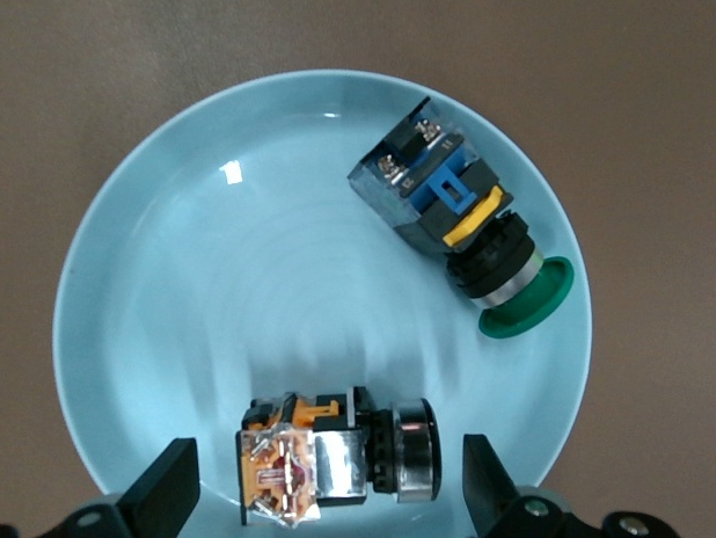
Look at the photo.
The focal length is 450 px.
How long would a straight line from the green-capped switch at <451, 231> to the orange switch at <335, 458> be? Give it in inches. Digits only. 3.2
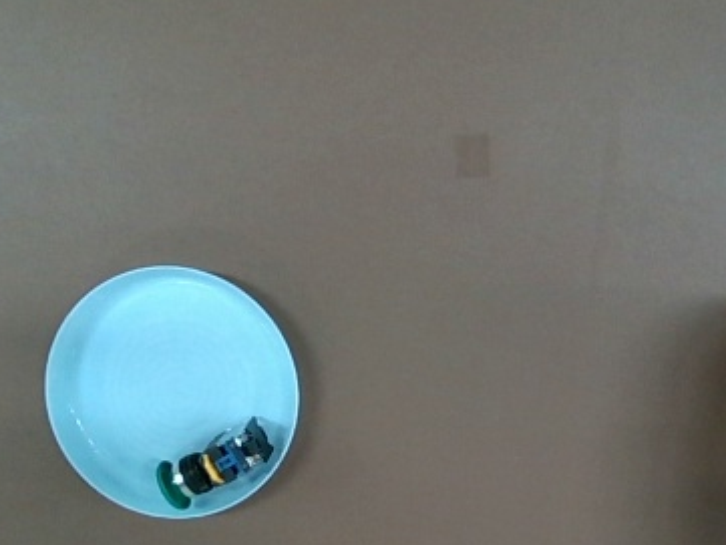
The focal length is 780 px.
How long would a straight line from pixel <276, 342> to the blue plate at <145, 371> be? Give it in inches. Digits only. 4.0
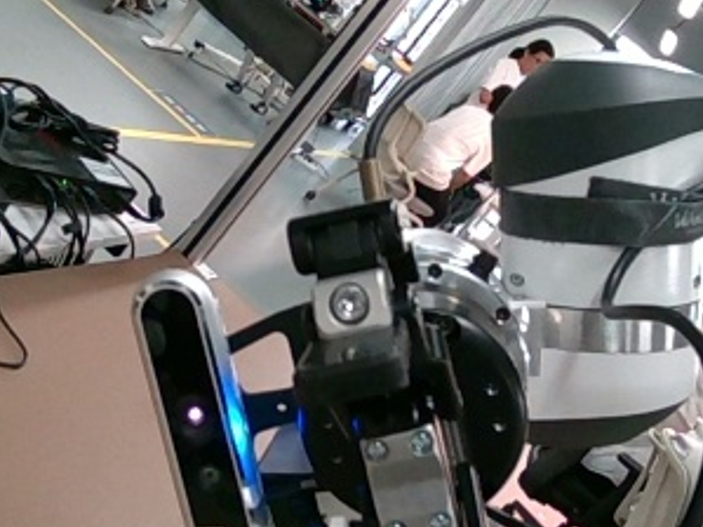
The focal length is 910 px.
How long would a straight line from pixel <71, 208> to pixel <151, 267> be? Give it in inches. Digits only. 5.6
